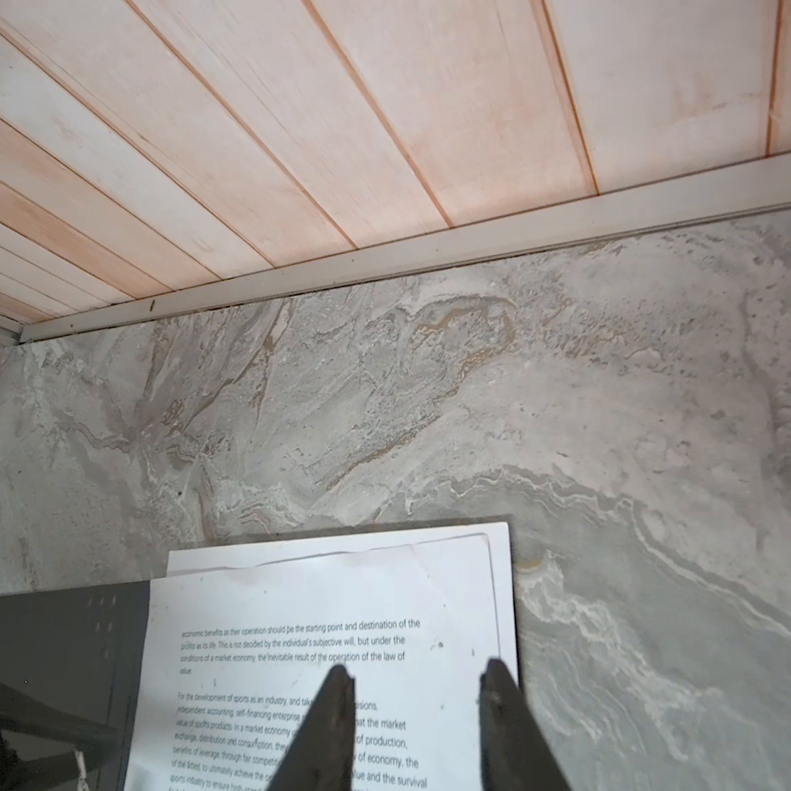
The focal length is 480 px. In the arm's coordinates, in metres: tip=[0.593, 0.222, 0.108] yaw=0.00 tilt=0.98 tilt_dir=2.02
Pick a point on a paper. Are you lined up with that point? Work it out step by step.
Paper: at (406, 611)
Spot straight below the gripper: (545, 660)
Error right in the picture ≈ -0.056 m
Error up in the picture ≈ 0.016 m
Picture right, in the arm's axes = (cos(yaw), sin(yaw)) = (cos(0.00), sin(0.00)) = (1.000, 0.000)
Picture up, in the arm's axes = (-sin(yaw), cos(yaw)) = (0.000, 1.000)
Move = error right · picture right + error up · picture up = -0.056 · (1.000, 0.000) + 0.016 · (0.000, 1.000) = (-0.056, 0.016) m
New position = tip + move = (0.593, 0.222) + (-0.056, 0.016) = (0.537, 0.238) m
Distance to move = √((-0.056)² + 0.016²) = 0.058 m
Lined up (within 0.02 m)? 0.058 ≥ 0.02, so no
